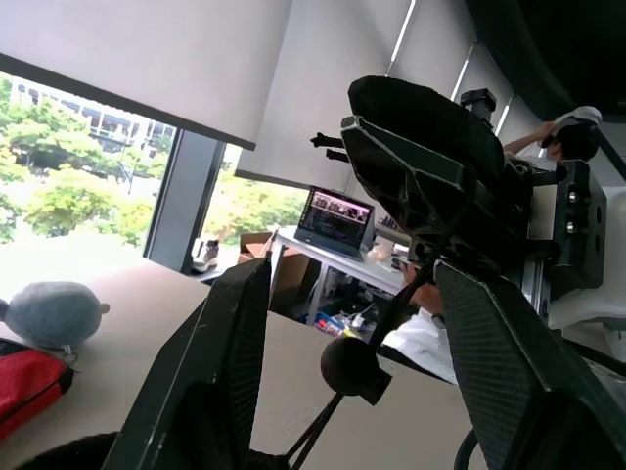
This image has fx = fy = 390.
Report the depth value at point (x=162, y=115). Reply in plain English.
I'd say 0.961 m.
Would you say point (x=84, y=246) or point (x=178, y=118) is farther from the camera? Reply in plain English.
Looks like point (x=178, y=118).
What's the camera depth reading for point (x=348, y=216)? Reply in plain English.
Somewhere near 1.625 m.
